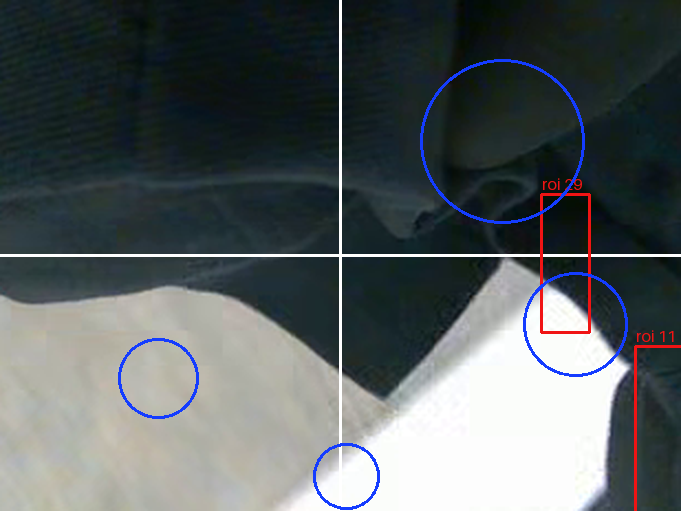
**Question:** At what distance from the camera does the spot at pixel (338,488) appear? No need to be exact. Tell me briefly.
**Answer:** 0.74 m, roughly.

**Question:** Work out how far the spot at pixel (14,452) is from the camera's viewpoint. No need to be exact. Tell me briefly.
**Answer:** Roughly 0.66 m from the viewpoint.

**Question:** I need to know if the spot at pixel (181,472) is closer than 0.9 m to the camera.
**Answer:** Yes

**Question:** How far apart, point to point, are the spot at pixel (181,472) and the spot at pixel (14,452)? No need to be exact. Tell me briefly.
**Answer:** roughly 0.14 m

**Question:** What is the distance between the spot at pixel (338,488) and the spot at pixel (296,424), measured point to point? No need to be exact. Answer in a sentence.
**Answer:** I get 0.06 m.

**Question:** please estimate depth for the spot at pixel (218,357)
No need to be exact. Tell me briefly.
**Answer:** Maybe 0.73 m.

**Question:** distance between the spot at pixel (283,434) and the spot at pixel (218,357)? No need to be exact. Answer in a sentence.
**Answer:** That's roughly 0.09 m.

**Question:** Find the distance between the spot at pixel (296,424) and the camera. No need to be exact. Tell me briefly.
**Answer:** 0.76 m.

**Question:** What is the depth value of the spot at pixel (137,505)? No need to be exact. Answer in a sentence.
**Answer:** Its depth is about 0.70 m.

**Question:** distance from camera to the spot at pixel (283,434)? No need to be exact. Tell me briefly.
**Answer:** 0.75 m, roughly.

